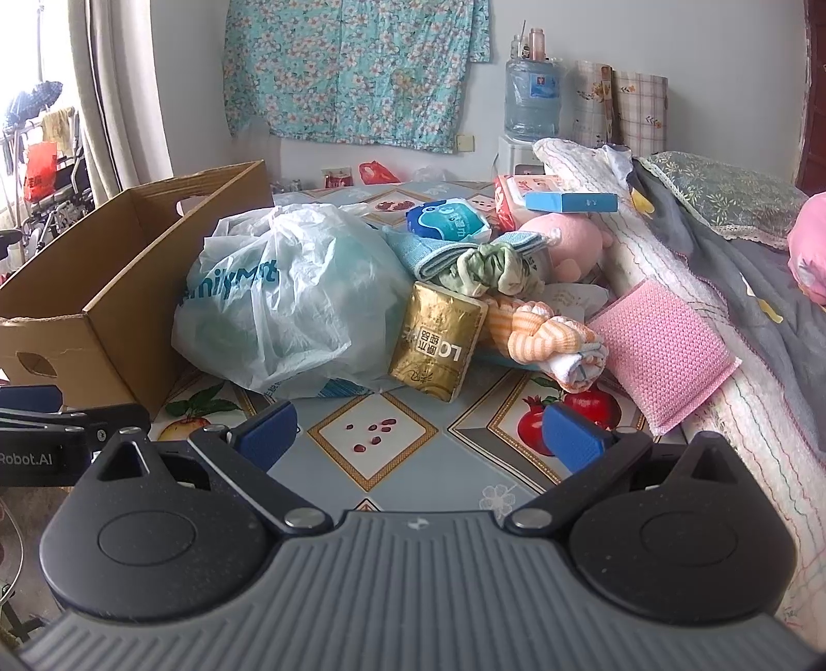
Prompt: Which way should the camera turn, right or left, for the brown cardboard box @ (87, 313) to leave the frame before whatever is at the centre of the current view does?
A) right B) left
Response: A

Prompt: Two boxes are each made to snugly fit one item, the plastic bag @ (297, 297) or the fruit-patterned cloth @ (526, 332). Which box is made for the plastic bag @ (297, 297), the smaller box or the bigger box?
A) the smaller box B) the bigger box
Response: B

